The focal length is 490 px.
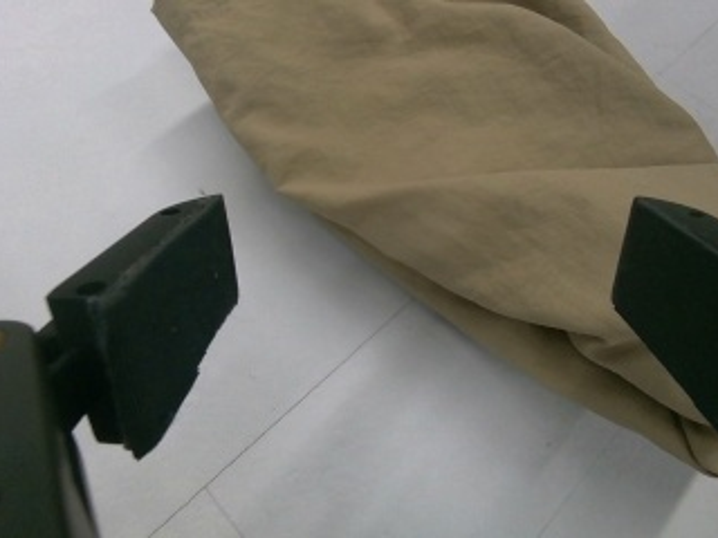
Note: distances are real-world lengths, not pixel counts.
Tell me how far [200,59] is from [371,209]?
3.56 inches

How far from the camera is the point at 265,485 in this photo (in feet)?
0.564

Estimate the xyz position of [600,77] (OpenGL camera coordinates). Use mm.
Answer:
(90, 71, -175)

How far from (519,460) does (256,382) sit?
10.3 centimetres

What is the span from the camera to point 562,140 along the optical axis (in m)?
0.178

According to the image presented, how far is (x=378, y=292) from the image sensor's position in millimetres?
206

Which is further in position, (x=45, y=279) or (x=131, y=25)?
(x=131, y=25)

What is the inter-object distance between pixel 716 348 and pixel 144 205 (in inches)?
8.59

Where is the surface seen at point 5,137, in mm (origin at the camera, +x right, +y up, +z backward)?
(-167, 62, -239)

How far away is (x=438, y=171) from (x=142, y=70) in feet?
0.588

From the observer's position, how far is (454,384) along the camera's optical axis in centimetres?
18.9

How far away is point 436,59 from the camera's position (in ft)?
0.607

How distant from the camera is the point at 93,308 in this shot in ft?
0.214

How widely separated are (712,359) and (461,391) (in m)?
0.121

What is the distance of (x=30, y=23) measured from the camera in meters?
0.275

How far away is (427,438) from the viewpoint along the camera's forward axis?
0.589 ft

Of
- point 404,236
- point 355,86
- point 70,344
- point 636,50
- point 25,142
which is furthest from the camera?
point 636,50

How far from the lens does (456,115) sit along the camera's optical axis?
0.597 feet

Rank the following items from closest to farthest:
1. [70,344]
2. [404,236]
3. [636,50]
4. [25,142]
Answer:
[70,344]
[404,236]
[25,142]
[636,50]

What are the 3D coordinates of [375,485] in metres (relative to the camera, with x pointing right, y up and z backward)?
(0.006, -0.077, -0.172)

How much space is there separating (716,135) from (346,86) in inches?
7.93

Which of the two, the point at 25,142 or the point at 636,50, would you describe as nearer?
the point at 25,142
